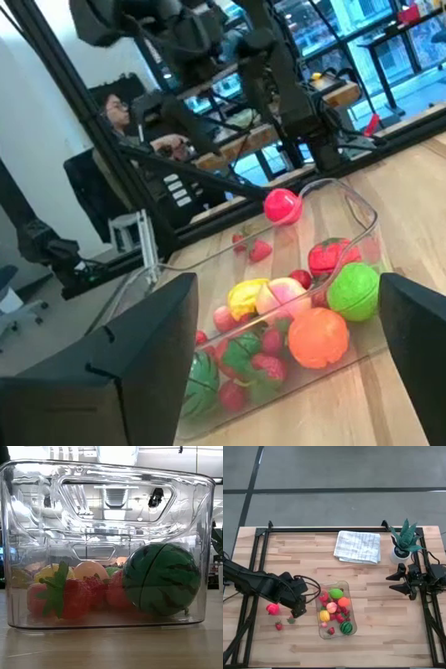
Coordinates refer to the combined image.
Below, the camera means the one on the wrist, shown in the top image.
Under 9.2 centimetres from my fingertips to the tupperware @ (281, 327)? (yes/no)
No
